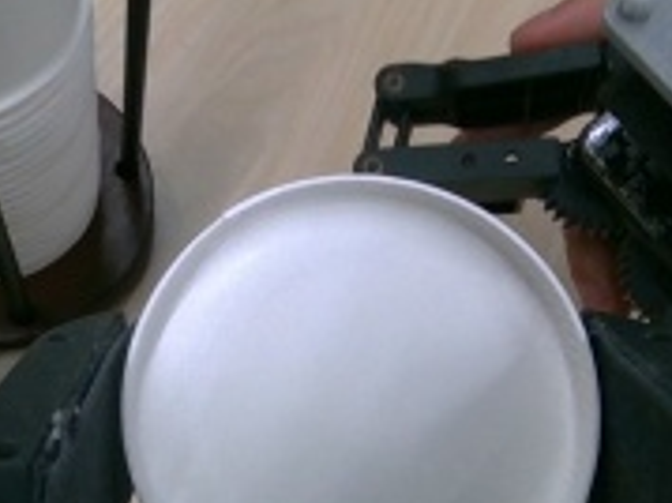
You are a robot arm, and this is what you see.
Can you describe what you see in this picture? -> A round white object, which looks like the base of a paper cup, is between two dark gripper jaws, with stacked white cups in a dark stand on the left and a black geared mechanism near a person's hand on the right, above a pale wood-look surface.
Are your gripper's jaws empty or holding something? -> holding something
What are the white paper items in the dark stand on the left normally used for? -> holding drinks
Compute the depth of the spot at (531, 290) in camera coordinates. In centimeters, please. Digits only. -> 9.2
